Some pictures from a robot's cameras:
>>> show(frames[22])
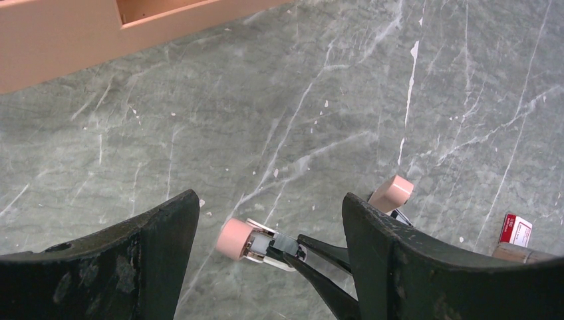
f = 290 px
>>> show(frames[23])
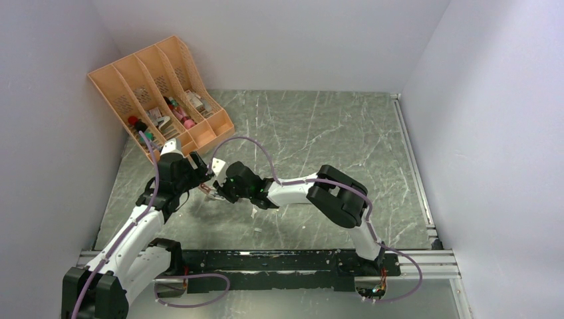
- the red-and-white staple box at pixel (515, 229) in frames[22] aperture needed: 3.8cm
